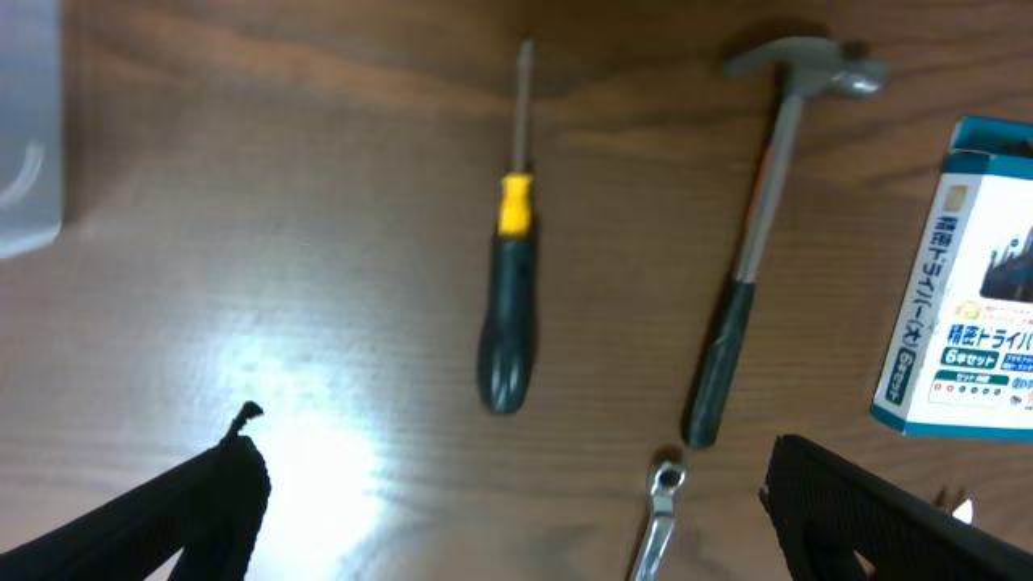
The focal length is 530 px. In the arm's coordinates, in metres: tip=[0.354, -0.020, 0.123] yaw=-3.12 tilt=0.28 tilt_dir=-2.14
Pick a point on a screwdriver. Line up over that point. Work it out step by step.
Screwdriver: pixel (507, 331)
Where the gripper would land: (463, 308)
Offset right in the image ≈ 0.016 m
Offset up in the image ≈ -0.005 m
Image right, in the arm's axes = (cos(yaw), sin(yaw)) = (cos(-3.12), sin(-3.12)) = (-1.000, -0.022)
Image up, in the arm's axes = (-sin(yaw), cos(yaw)) = (0.022, -1.000)
Move = offset right × image right + offset up × image up = 0.016 × (-1.000, -0.022) + (-0.005) × (0.022, -1.000) = (-0.016, 0.005) m
Target = tip + move = (0.354, -0.020) + (-0.016, 0.005) = (0.338, -0.015) m
Distance to move = √((-0.016)² + 0.005²) = 0.017 m
Lined up before moving (within 0.02 m)? 0.017 < 0.02, so yes
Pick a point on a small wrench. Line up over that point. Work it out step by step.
Small wrench: pixel (669, 475)
Where the gripper would land: (463, 308)
Offset right in the image ≈ 0.099 m
Offset up in the image ≈ -0.086 m
Image right, in the arm's axes = (cos(yaw), sin(yaw)) = (cos(-3.12), sin(-3.12)) = (-1.000, -0.022)
Image up, in the arm's axes = (-sin(yaw), cos(yaw)) = (0.022, -1.000)
Move = offset right × image right + offset up × image up = 0.099 × (-1.000, -0.022) + (-0.086) × (0.022, -1.000) = (-0.101, 0.084) m
Target = tip + move = (0.354, -0.020) + (-0.101, 0.084) = (0.253, 0.064) m
Distance to move = √((-0.101)² + 0.084²) = 0.131 m
Lined up before moving (within 0.02 m)? 0.131 ≥ 0.02, so no
